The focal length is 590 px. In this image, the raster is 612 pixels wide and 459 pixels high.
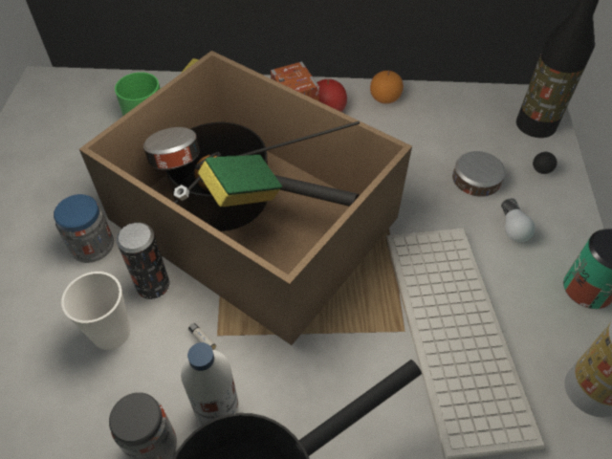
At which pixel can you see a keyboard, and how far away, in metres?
[461, 347], 0.848 metres

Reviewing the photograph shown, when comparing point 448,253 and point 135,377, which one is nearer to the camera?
point 135,377

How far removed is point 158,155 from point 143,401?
379mm

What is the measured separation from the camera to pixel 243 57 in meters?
1.36

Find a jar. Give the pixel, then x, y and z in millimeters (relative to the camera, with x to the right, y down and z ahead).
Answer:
[83,228], at (-339, -2, 885)

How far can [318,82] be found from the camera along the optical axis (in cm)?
113.0

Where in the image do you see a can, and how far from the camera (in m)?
[603, 268], 0.832 m

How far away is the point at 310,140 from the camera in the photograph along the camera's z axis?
3.292 ft

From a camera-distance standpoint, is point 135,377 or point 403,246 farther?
point 403,246

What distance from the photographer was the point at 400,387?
2.327 ft

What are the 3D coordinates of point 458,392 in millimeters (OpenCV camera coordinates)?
(206, 221, 807)

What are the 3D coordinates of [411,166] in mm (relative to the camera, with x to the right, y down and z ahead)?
(193, -115, 1087)

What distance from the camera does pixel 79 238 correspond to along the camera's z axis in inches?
35.21

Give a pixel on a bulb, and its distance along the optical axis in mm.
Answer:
(516, 222), 955 mm

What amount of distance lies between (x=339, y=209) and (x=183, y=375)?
0.43 meters

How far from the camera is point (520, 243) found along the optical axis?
38.67 inches

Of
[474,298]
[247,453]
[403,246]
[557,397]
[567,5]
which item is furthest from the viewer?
[567,5]

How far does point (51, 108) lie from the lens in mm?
1185

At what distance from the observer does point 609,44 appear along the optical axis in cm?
241.0

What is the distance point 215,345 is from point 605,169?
1.64 meters

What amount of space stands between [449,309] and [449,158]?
33.4cm
